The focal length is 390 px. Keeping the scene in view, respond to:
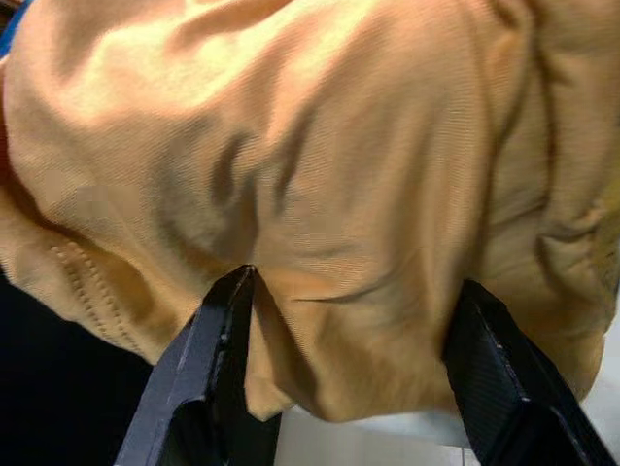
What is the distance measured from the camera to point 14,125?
9.2cm

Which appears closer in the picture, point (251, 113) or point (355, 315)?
point (251, 113)

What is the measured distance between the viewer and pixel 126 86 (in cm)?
8.0

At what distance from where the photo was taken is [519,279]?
0.097m

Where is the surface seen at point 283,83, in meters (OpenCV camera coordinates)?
(-0.005, -0.028, 0.074)

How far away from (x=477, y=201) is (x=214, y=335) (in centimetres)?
5.9

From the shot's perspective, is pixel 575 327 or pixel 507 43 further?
pixel 575 327

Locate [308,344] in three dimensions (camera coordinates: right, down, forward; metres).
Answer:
(0.000, 0.030, 0.105)

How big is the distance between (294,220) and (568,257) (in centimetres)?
6.4

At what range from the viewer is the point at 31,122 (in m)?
0.089

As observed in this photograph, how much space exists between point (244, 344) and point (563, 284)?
79mm

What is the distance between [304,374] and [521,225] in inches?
2.66

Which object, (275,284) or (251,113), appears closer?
(251,113)

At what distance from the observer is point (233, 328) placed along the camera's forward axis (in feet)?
0.271

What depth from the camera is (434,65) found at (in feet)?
0.225

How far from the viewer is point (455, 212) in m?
0.080

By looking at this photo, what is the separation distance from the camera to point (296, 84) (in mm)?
72

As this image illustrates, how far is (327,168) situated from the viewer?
3.07 inches

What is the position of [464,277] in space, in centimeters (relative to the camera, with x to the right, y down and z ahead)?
(3.6, 1.0, 9.1)

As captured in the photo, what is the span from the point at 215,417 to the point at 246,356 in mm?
26

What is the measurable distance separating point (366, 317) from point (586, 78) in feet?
0.220
